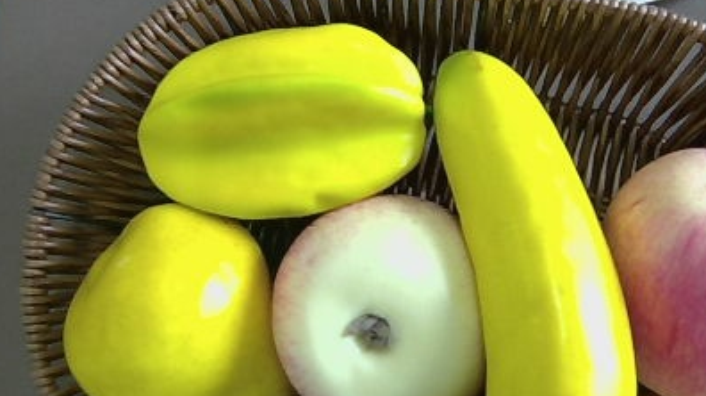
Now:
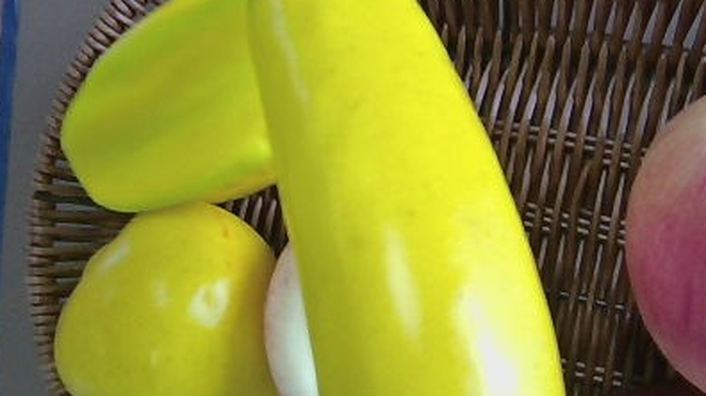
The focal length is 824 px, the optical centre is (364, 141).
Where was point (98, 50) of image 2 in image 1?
[109, 81]
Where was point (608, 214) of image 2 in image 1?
hidden
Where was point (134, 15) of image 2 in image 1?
[144, 51]
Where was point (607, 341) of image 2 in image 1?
hidden
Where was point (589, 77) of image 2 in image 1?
hidden
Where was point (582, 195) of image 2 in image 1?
hidden
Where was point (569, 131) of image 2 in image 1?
hidden
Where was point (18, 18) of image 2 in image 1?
out of view
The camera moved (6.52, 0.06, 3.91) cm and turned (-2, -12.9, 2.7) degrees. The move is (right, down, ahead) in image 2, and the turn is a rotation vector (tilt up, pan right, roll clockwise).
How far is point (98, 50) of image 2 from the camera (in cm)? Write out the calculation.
Same point in image 1: (109, 81)
Lens distortion: small
Without the rotation = (109, 81) rotated by (2, 12.9, -2.7) degrees = (299, 62)
Shift in x = 299 - 98 = 201 px
Pixels from centre = 299 - 364 = -65 px
Depth = (focal length × move right - pixels from centre × move ahead) / shift = (824 × 6.52 - (-65) × 3.91) / 201 = (5372.48 - (-254.15)) / 201 = 5626.63 / 201 = 28.0 cm
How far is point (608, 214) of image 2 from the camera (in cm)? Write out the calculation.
Same point in image 1: hidden, so can't triangulate
Depth ≈ 25.9 cm
